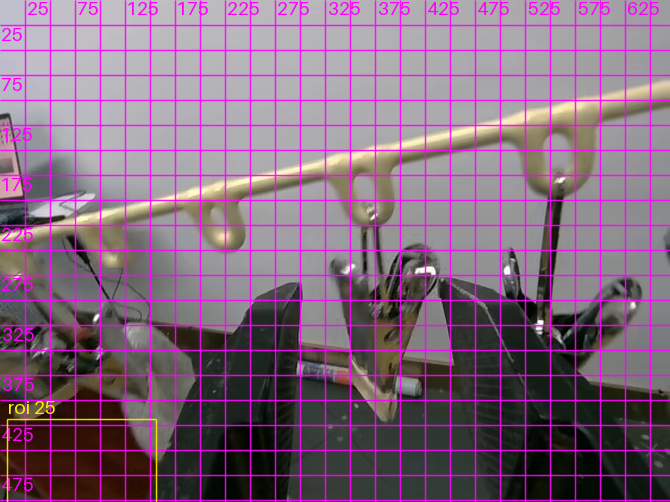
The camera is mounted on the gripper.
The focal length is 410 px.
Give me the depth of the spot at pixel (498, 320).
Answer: Approx. 7.4 cm.
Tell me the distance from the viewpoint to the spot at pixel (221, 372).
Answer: Approx. 6.9 cm.
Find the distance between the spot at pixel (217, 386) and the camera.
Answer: Approx. 6.6 cm.
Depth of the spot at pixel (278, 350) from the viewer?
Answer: Approx. 7.2 cm.
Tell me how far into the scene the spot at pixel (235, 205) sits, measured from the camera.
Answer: Approx. 11.5 cm.
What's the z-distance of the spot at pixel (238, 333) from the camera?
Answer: Approx. 7.7 cm.
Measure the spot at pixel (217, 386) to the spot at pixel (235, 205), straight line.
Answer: Approx. 6.1 cm.
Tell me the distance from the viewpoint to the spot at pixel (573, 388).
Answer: Approx. 6.3 cm.
